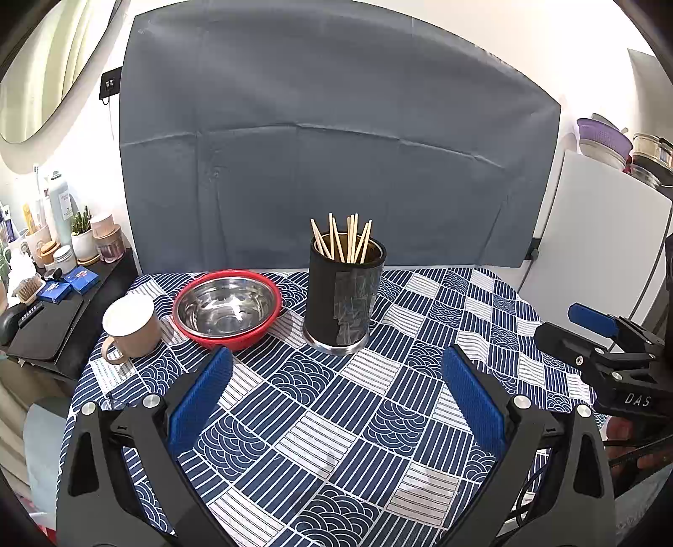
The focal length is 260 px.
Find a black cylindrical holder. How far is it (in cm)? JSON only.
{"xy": [342, 291], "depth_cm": 33.8}
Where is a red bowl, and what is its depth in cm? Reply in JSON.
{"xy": [237, 342], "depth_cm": 32.8}
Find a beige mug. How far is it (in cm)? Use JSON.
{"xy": [131, 325], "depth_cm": 28.8}
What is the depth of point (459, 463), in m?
0.24
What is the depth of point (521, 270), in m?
0.79
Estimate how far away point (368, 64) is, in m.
0.37
